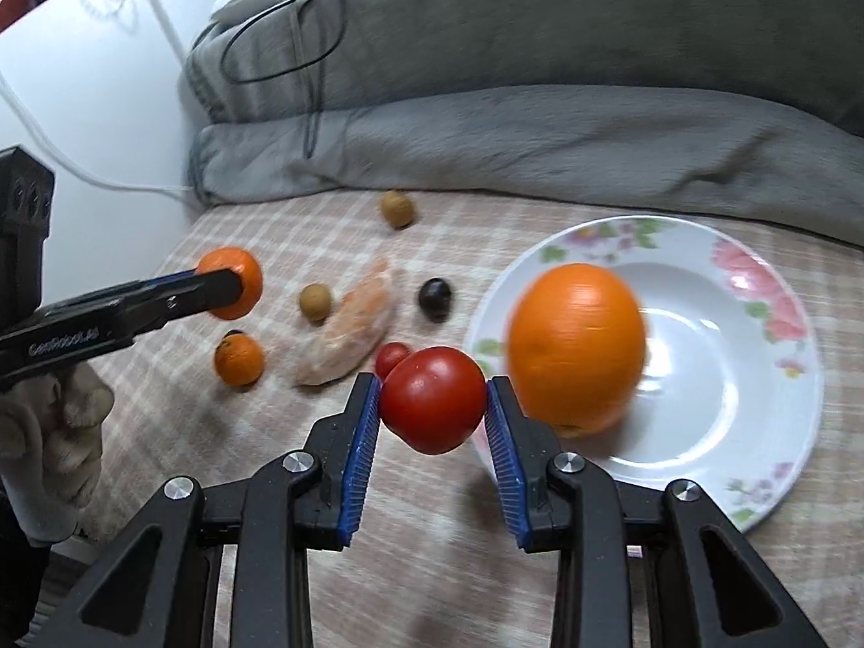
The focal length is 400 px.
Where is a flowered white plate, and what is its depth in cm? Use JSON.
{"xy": [744, 387], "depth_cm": 14.3}
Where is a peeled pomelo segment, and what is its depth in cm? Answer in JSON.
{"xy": [353, 329], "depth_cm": 23.0}
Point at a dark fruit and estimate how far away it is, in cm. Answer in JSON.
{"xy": [433, 298], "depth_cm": 23.9}
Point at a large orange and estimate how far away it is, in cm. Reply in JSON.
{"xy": [576, 347], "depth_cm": 13.6}
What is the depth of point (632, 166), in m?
0.25
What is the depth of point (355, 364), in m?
0.24
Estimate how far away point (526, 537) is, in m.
0.06
